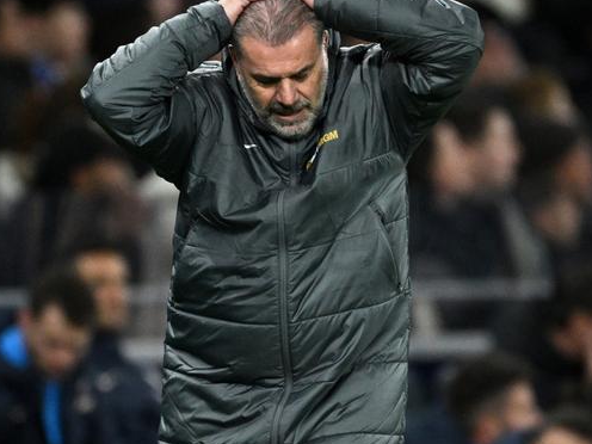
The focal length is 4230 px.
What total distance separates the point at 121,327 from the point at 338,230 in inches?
267

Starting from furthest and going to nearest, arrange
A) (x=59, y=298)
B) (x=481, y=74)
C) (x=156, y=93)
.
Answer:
(x=481, y=74) → (x=59, y=298) → (x=156, y=93)

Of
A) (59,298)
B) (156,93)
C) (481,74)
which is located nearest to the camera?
(156,93)

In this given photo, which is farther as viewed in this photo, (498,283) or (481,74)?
(481,74)

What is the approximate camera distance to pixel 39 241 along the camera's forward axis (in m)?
17.2

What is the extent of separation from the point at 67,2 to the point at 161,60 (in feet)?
37.2

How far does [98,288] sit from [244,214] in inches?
261

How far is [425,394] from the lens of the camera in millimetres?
18418

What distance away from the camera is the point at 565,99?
24.2m

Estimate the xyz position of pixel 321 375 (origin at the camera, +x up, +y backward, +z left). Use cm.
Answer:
(-39, -1075, -7)

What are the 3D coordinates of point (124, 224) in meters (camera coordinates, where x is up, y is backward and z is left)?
(-0.01, -17.50, 0.71)

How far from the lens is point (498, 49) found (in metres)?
24.6

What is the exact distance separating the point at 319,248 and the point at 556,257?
9.14 m

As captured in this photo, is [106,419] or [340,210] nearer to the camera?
[340,210]

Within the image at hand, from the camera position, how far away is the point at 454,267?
1859 centimetres

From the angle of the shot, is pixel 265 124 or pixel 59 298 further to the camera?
pixel 59 298

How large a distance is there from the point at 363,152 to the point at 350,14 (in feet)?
1.63

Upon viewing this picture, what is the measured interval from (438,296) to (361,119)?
25.2 ft

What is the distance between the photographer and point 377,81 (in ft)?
35.8

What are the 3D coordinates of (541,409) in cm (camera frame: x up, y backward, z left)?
(-83, -1856, -108)

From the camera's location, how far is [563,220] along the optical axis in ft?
65.5

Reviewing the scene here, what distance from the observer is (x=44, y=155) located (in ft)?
60.3

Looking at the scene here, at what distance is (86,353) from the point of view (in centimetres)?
1660
